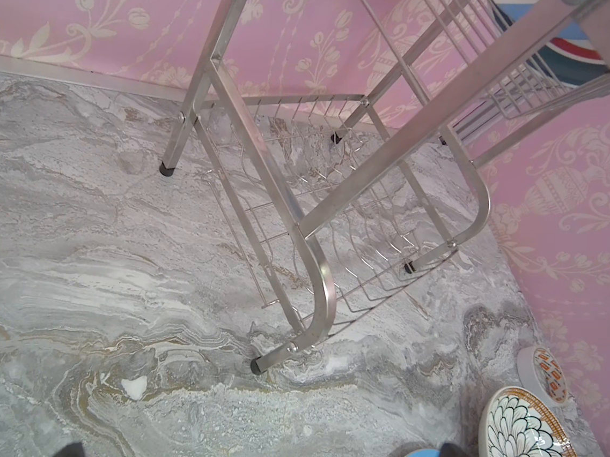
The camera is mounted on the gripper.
What's the range from the camera to the point at (301, 435)? Answer: 13.9 inches.
the point at (534, 23) vs the point at (66, 268), which is further away Answer: The point at (66, 268).
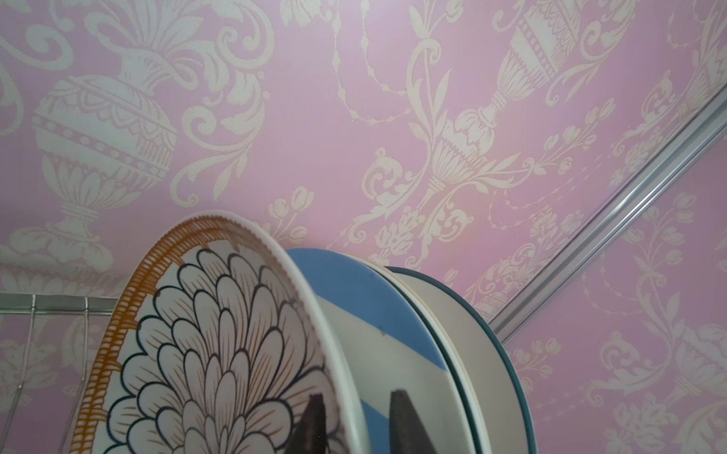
What's the range from the camera to the point at (165, 135)? Answer: 9.4 inches.
the point at (235, 122) vs the point at (430, 386), which is further away Answer: The point at (235, 122).
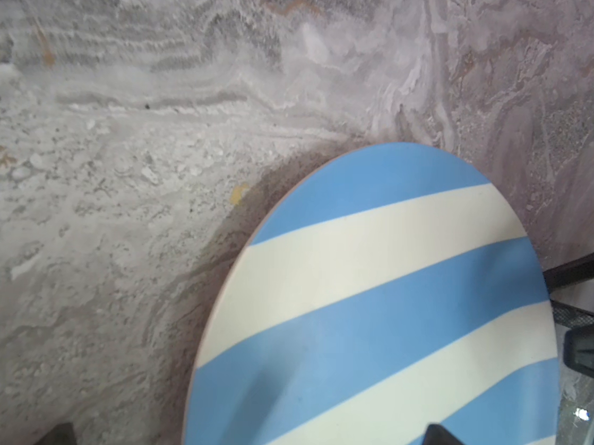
What's the range from the camera to the point at (229, 258)? Answer: 4.7 inches.
the point at (478, 68) vs the point at (91, 195), which is further away Answer: The point at (478, 68).
